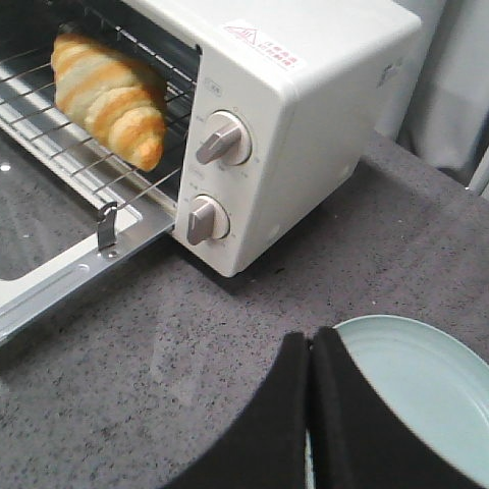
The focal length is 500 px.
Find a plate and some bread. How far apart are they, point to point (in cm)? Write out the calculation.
Plate: pixel (436, 384), depth ≈ 42.1 cm
Bread: pixel (108, 92), depth ≈ 36.6 cm
Offset across the image ≈ 34.1 cm
Depth offset = 42.1 − 36.6 = 5.5 cm
Distance = √(offset across the image² + depth offset²) = √(34.1² + 5.5²) = 34.5 cm
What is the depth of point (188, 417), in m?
0.347
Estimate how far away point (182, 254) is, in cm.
43.9
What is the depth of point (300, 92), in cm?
29.2
